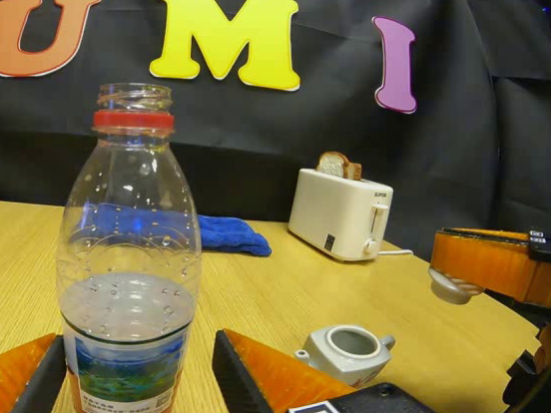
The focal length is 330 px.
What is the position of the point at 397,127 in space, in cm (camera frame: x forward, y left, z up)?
(80.5, -35.2, 23.1)

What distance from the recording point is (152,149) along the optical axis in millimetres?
102

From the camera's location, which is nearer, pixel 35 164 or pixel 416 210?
pixel 35 164

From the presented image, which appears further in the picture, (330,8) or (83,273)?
(330,8)

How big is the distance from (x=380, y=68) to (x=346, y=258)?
0.574 m

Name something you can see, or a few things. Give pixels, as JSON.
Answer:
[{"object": "teapot lid", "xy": [452, 286]}]

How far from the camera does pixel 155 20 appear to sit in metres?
0.559

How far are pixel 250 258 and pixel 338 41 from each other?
0.640m

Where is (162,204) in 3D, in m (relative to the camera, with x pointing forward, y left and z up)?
(0.102, 0.038, 0.001)

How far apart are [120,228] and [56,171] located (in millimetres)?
621

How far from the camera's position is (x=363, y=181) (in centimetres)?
65.3

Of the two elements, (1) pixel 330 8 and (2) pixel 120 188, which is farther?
(1) pixel 330 8

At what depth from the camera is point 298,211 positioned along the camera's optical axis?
0.687m

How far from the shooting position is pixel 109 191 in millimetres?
93

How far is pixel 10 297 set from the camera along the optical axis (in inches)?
8.78

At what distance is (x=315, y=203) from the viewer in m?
0.639

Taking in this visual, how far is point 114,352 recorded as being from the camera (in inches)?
3.76
